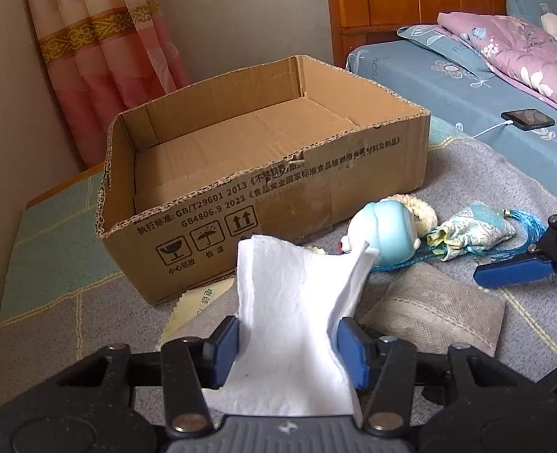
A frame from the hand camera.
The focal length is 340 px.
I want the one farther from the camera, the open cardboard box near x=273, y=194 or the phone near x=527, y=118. The phone
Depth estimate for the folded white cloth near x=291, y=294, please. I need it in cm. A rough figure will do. 15 cm
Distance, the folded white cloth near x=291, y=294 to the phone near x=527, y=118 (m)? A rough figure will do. 0.79 m
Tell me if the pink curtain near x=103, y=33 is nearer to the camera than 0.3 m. Nope
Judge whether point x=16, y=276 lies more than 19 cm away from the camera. Yep
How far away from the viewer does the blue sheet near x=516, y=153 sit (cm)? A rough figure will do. 59 cm
